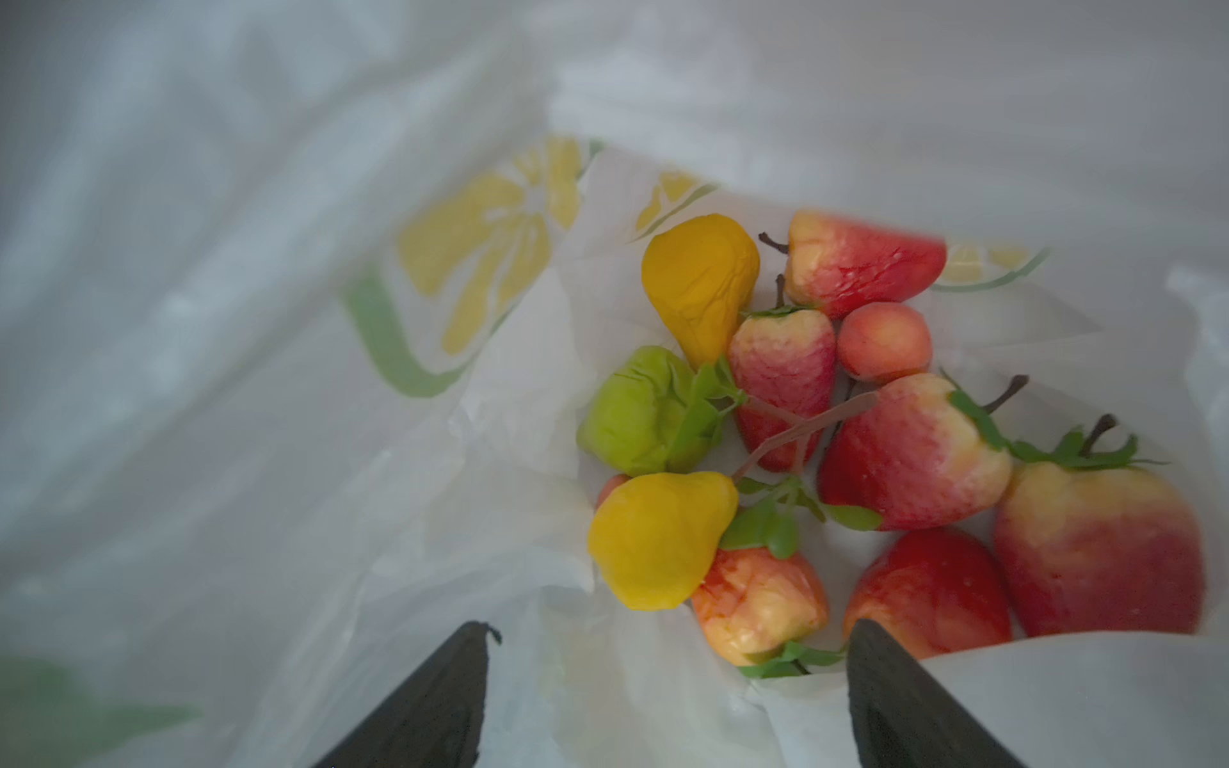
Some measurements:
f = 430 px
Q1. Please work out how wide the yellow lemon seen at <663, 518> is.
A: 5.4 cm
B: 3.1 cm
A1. A

